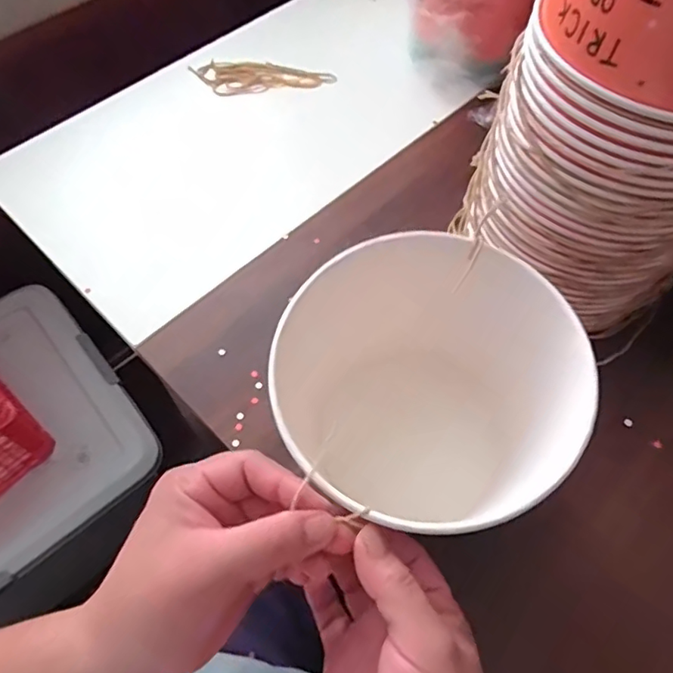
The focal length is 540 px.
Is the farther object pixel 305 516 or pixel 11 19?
pixel 11 19

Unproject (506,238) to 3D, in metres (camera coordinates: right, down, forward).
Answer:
(0.127, -0.073, 0.404)

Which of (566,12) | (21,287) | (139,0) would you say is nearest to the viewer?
(566,12)

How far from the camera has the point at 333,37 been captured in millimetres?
743

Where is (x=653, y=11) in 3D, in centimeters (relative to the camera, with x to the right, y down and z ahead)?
(15.1, -15.4, 25.7)

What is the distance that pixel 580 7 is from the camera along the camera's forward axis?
0.946ft

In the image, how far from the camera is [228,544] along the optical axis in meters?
0.228

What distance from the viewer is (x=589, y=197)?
0.339 meters

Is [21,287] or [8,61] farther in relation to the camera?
[21,287]

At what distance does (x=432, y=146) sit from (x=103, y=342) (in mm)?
691

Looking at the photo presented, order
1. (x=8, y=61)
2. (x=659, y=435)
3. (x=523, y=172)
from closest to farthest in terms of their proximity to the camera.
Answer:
(x=523, y=172) → (x=659, y=435) → (x=8, y=61)

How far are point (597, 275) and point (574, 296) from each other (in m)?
0.026

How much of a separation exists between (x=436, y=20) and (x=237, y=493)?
536mm

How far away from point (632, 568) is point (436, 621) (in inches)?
8.39

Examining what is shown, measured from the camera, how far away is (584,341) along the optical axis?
28.0cm

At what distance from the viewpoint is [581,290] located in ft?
1.324

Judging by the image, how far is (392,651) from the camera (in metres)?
0.223

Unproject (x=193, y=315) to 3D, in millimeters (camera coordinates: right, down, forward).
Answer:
(-120, -18, 457)

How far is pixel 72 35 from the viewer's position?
0.787m

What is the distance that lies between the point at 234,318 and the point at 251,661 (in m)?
0.305

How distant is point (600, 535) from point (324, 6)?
2.342 ft

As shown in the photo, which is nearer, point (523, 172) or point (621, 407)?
point (523, 172)

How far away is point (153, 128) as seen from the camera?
61.9 centimetres
